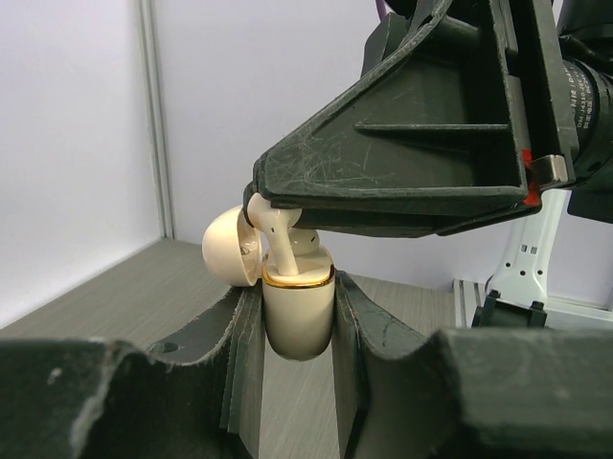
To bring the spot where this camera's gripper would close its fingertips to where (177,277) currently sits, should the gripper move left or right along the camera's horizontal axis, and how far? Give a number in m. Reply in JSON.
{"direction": "left", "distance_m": 0.265}

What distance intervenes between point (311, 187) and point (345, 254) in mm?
764

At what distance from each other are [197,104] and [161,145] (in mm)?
144

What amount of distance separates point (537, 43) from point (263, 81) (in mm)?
731

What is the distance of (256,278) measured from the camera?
11.6cm

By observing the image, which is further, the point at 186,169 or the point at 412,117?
the point at 186,169

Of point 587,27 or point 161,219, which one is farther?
point 161,219

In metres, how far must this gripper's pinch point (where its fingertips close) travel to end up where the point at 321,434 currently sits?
0.37

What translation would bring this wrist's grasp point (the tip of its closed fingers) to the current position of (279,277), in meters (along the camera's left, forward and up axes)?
(0.005, -0.040, 0.005)

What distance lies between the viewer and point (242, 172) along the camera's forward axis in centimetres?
87.6

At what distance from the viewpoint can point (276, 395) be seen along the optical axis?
496 millimetres

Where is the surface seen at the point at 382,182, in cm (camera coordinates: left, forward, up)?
(-2.2, 11.2, 1.5)

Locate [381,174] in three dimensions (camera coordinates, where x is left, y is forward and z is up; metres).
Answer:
(-0.022, 0.112, 0.017)

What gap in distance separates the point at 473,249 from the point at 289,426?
1.718 feet

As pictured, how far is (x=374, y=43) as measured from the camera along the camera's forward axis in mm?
171

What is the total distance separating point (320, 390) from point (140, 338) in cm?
30.0

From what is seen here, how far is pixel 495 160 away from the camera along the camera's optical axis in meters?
0.12

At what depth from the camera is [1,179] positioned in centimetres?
60.5

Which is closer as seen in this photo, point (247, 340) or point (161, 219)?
point (247, 340)

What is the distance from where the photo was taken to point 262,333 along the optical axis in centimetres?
11.7

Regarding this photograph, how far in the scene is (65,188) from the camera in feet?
2.34

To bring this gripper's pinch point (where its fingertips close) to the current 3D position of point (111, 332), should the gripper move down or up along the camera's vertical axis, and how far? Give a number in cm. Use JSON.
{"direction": "down", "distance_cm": 14.5}

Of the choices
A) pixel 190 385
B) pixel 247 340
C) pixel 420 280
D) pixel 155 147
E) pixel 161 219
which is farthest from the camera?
pixel 161 219

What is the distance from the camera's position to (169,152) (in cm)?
92.3

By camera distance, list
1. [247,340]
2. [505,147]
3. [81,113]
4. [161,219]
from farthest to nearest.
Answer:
[161,219] > [81,113] > [505,147] > [247,340]

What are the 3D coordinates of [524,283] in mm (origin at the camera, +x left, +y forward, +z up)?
(-258, 444, -62)

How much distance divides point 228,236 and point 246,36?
78.3 centimetres
